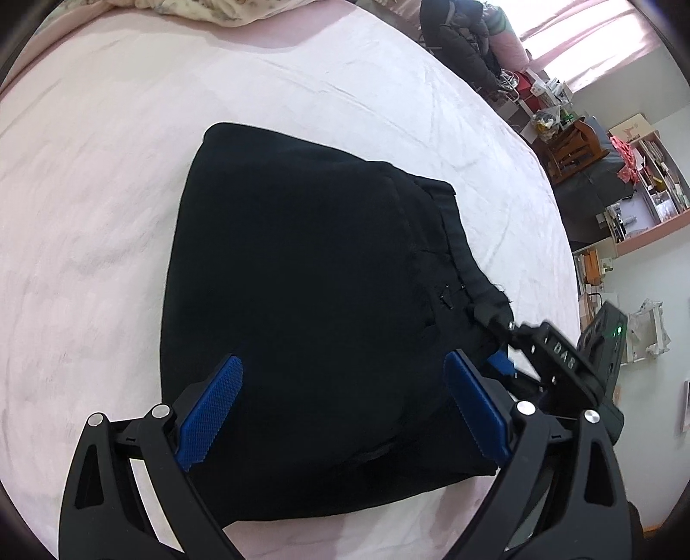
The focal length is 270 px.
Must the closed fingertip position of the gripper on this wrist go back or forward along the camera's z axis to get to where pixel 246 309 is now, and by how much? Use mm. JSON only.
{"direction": "forward", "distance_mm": 34}

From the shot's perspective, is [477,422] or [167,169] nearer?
[477,422]

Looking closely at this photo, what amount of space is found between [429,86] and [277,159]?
20.80 inches

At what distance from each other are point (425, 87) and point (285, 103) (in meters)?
0.41

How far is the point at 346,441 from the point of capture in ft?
0.57

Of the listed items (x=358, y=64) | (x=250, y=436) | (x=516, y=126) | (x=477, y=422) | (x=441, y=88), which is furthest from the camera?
(x=516, y=126)

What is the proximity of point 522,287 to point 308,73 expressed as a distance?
495 mm

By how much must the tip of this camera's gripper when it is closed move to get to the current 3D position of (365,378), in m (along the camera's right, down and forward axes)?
(0.016, 0.039, 0.060)

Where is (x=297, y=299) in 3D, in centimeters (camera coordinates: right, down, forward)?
(-3.3, 1.3, 18.5)

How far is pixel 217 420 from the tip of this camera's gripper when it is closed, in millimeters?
70

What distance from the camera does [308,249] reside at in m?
0.20

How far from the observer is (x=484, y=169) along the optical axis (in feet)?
1.55

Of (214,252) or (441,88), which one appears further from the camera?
(441,88)

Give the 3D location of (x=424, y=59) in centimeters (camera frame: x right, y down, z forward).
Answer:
(25.1, -69.1, 58.7)

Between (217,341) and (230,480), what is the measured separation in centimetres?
9.7

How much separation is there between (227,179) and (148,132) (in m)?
0.10

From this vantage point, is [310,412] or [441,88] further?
[441,88]

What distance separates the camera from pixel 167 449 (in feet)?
0.15

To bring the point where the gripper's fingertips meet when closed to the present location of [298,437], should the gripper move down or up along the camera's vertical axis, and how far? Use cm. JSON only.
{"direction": "down", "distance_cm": 7.3}

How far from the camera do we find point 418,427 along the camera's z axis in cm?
20.1

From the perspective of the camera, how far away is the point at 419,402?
202mm

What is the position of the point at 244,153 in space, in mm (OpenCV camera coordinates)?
(-82, -105, 191)

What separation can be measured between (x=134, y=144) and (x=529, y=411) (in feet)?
0.99

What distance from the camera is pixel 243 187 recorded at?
0.18m

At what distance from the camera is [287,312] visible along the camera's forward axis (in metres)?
0.18

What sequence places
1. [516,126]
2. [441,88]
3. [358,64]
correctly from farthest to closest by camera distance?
[516,126] > [441,88] > [358,64]

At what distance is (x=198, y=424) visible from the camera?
2.67 inches
